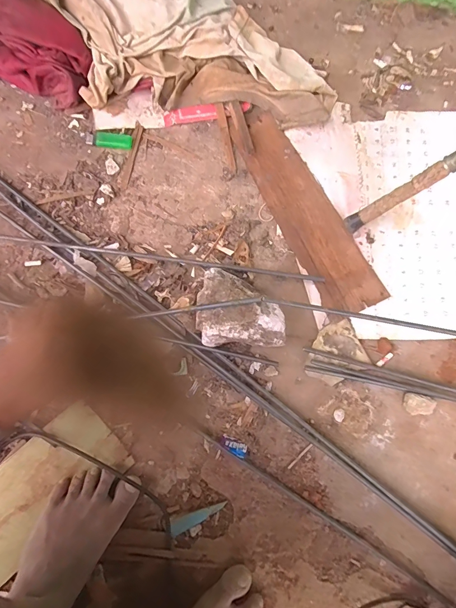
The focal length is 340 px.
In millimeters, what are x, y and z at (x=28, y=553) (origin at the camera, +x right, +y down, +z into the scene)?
(-264, 332, 449)

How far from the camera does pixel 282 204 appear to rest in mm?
591

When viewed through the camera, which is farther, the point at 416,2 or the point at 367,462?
the point at 416,2

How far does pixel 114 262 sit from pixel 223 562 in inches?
18.84

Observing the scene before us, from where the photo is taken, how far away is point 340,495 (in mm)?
496

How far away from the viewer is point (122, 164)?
0.608 m

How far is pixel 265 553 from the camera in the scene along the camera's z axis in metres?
0.479

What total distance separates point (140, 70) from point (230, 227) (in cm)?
31.9

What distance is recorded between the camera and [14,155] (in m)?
0.604

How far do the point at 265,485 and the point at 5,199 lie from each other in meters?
0.625

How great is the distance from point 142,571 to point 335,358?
41.6 centimetres

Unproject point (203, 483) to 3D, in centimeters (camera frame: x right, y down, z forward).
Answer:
(-3.7, 26.7, 50.2)

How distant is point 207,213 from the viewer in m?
0.594

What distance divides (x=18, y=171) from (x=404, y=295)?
69.6cm

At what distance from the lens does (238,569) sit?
46.4 cm

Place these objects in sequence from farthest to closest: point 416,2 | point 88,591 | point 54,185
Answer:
point 416,2 > point 54,185 > point 88,591

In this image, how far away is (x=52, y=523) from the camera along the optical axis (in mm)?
458

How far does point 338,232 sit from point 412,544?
48.0 cm

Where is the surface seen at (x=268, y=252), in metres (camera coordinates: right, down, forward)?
(0.068, -0.089, 0.579)

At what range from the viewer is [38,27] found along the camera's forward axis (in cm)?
65.2

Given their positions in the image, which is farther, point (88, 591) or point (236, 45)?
point (236, 45)

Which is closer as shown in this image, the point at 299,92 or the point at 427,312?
the point at 427,312

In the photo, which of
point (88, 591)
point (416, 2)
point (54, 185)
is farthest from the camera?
point (416, 2)
